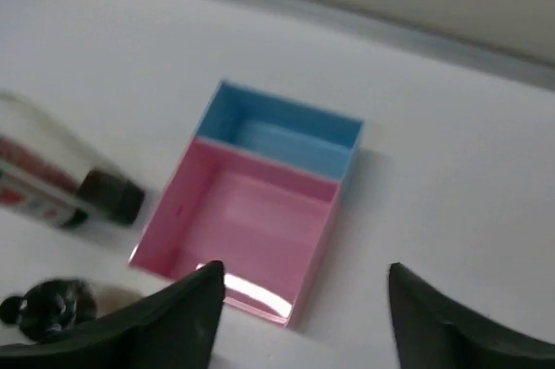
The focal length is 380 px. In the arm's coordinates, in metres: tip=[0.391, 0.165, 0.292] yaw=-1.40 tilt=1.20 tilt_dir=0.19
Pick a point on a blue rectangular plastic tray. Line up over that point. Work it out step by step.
Blue rectangular plastic tray: pixel (305, 137)
Going straight down, the gripper lands at: (329, 321)
Offset right in the picture ≈ -0.029 m
Offset up in the picture ≈ 0.221 m
Picture right, in the arm's axes = (cos(yaw), sin(yaw)) = (cos(-1.40), sin(-1.40)) = (0.170, -0.985)
Picture up, in the arm's axes = (-sin(yaw), cos(yaw)) = (0.985, 0.170)
Move = offset right × picture right + offset up × picture up = -0.029 × (0.170, -0.985) + 0.221 × (0.985, 0.170) = (0.213, 0.066) m
New position = tip + move = (0.391, 0.165) + (0.213, 0.066) = (0.604, 0.231) m
Length of the move = √(0.213² + 0.066²) = 0.223 m
Lined up to begin with (within 0.02 m)? 0.223 ≥ 0.02, so no
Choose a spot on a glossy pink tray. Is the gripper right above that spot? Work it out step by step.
Glossy pink tray: pixel (249, 212)
Going straight down, the gripper lands at: (329, 321)
Offset right in the picture ≈ -0.094 m
Offset up in the picture ≈ 0.125 m
Picture right, in the arm's axes = (cos(yaw), sin(yaw)) = (cos(-1.40), sin(-1.40)) = (0.170, -0.985)
Picture up, in the arm's axes = (-sin(yaw), cos(yaw)) = (0.985, 0.170)
Move = offset right × picture right + offset up × picture up = -0.094 × (0.170, -0.985) + 0.125 × (0.985, 0.170) = (0.107, 0.114) m
New position = tip + move = (0.391, 0.165) + (0.107, 0.114) = (0.498, 0.279) m
Length of the move = √(0.107² + 0.114²) = 0.156 m
Lined up (within 0.02 m)? 0.156 ≥ 0.02, so no
